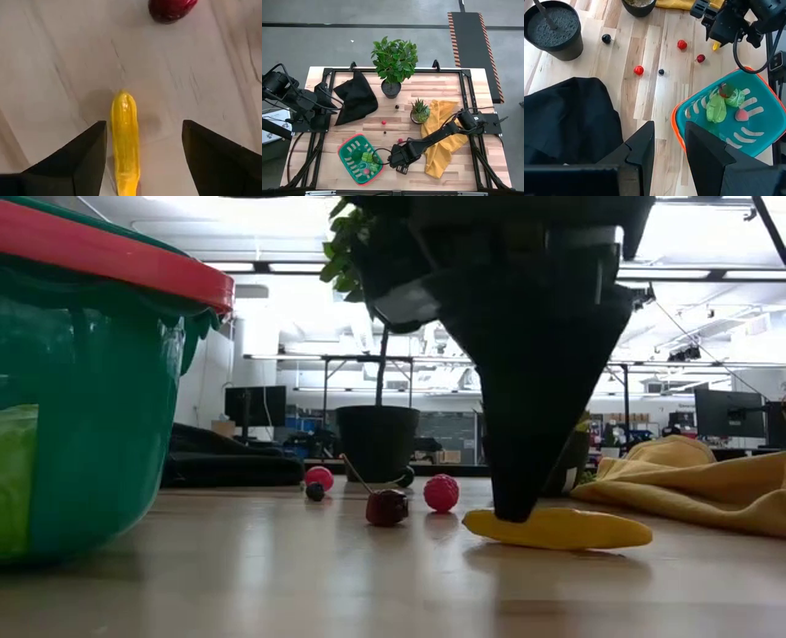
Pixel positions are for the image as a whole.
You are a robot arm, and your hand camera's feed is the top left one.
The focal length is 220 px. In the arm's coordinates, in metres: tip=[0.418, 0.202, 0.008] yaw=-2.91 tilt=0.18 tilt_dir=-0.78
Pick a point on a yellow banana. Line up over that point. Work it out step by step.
Yellow banana: at (125, 146)
Where the gripper would land: (147, 121)
Offset right in the image ≈ -0.011 m
Offset up in the image ≈ -0.010 m
Image right, in the arm's axes = (cos(yaw), sin(yaw)) = (cos(-2.91), sin(-2.91)) = (-0.973, -0.230)
Image up, in the arm's axes = (-sin(yaw), cos(yaw)) = (0.230, -0.973)
Move = offset right × image right + offset up × image up = -0.011 × (-0.973, -0.230) + (-0.010) × (0.230, -0.973) = (0.008, 0.012) m
Goal = tip + move = (0.418, 0.202) + (0.008, 0.012) = (0.426, 0.214) m
Length of the move = √(0.008² + 0.012²) = 0.014 m
Lined up already (within 0.02 m)? 0.014 < 0.02, so yes
